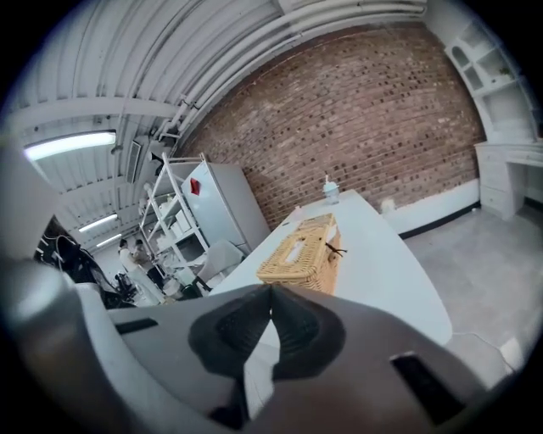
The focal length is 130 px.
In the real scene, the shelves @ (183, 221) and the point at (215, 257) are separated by 719 mm, point to point.
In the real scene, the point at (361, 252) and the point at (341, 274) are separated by 94 mm, point to point.
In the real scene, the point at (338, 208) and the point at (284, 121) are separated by 1138 mm, point to point.
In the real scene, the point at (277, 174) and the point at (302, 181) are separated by 300 mm, point to point.
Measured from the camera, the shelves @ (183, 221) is 1446 mm away.
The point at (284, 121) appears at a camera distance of 1198 mm.
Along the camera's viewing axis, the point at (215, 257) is 1185 mm out.
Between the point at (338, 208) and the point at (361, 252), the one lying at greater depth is the point at (338, 208).
